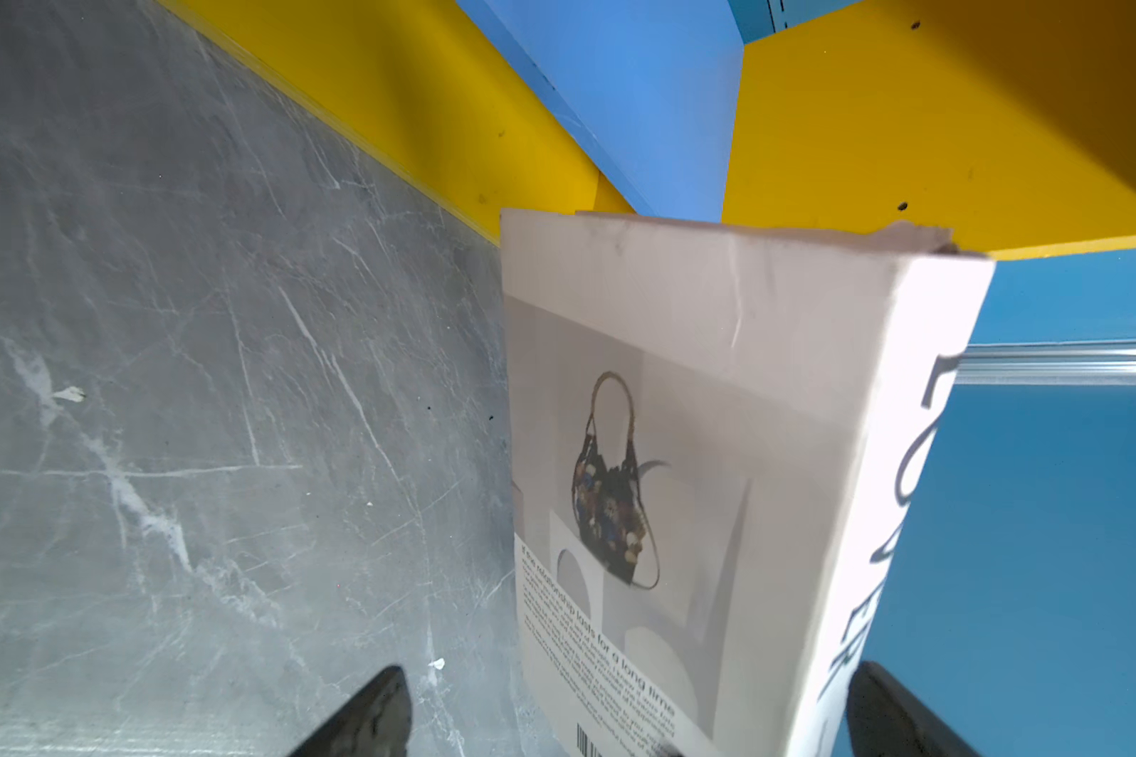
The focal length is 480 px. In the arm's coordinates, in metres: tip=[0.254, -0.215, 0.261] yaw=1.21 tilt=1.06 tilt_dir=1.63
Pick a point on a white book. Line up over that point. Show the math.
White book: pixel (732, 368)
Spot straight below the gripper: (165, 508)
Error right in the image ≈ 0.012 m
Error up in the image ≈ 0.060 m
Image right, in the arm's axes = (cos(yaw), sin(yaw)) = (cos(1.21), sin(1.21)) = (0.353, 0.936)
Image up, in the arm's axes = (-sin(yaw), cos(yaw)) = (-0.936, 0.353)
Move = error right · image right + error up · image up = 0.012 · (0.353, 0.936) + 0.060 · (-0.936, 0.353) = (-0.052, 0.032) m
Goal = tip + move = (0.254, -0.215) + (-0.052, 0.032) = (0.202, -0.183) m
Distance to move = √((-0.052)² + 0.032²) = 0.061 m
Lined up before the move (within 0.02 m)? 0.061 ≥ 0.02, so no
